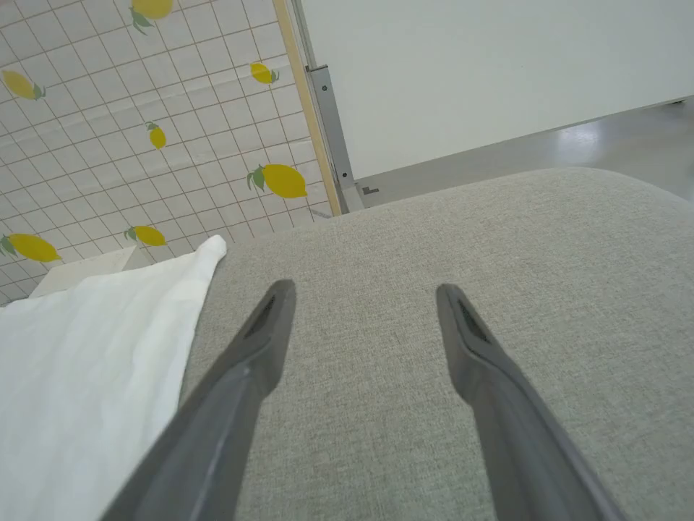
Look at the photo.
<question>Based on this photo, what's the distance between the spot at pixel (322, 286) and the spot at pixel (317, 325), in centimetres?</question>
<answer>3.6</answer>
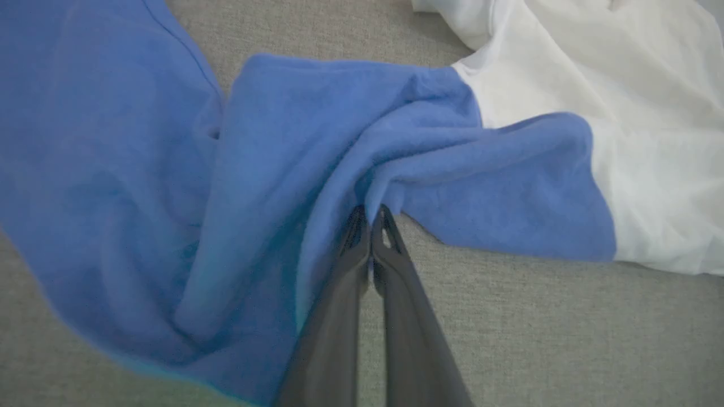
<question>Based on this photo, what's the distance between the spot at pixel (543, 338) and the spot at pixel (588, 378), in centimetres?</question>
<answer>3.2</answer>
